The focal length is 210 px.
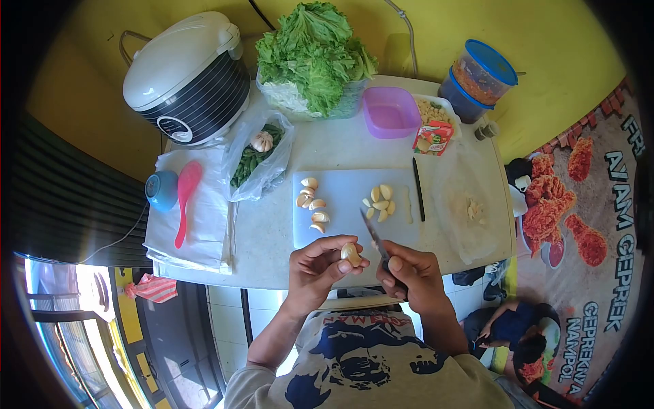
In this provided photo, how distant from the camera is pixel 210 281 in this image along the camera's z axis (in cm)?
35.8

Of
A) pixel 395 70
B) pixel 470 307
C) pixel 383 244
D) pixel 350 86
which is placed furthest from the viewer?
pixel 470 307

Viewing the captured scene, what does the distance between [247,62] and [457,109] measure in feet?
1.742

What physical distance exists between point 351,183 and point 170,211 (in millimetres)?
415

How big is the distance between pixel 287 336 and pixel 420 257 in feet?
0.791

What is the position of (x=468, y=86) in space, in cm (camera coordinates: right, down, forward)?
(31.4, -26.3, 34.7)

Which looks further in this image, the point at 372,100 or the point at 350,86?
the point at 372,100

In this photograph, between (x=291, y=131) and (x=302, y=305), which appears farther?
(x=291, y=131)

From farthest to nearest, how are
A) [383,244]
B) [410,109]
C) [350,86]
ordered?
[410,109] → [350,86] → [383,244]

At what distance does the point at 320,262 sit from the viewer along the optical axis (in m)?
0.282

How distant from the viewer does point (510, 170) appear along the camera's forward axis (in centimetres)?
101.3

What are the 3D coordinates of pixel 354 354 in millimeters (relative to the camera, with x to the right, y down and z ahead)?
(31, 204, 224)

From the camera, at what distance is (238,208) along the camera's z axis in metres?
0.391

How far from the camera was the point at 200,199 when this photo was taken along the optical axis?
0.385 meters

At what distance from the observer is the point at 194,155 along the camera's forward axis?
401mm

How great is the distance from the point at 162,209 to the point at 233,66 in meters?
0.362

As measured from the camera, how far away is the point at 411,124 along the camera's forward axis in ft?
1.383

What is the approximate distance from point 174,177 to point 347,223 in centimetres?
41.0

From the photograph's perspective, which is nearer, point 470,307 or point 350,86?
point 350,86

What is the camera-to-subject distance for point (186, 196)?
36.8 centimetres

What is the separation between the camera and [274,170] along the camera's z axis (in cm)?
35.7

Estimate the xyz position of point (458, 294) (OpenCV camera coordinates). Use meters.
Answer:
(0.949, 0.692, 1.233)

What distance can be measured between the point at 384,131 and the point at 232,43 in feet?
1.180
